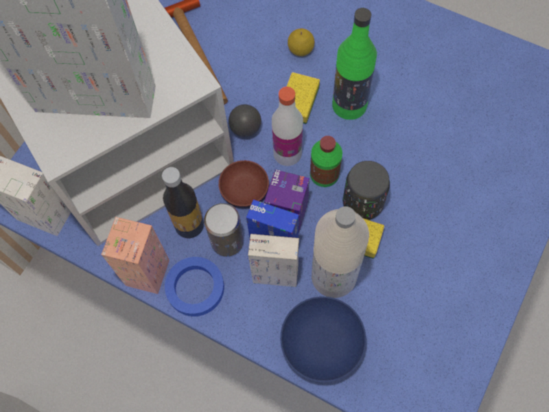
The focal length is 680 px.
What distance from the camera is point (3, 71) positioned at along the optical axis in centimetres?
117.0

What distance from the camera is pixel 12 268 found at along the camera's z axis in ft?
6.95

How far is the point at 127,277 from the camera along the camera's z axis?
126.2 cm

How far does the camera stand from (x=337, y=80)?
4.466 feet

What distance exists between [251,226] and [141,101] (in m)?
0.30

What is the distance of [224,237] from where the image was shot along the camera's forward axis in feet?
4.09

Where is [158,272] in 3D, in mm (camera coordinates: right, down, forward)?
(-219, 127, 1292)

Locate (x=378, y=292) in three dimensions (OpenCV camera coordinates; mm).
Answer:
(200, 167, 1314)

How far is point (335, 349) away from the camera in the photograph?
1270mm

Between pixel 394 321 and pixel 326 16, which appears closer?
pixel 394 321

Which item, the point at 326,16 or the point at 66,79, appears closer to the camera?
the point at 66,79

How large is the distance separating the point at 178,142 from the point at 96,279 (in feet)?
3.39

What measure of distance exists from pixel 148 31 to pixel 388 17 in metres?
0.62

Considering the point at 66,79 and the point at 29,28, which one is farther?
the point at 66,79

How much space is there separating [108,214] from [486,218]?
75.9 cm

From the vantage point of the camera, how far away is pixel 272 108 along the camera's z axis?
1480 millimetres

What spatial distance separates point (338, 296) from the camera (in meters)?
1.31
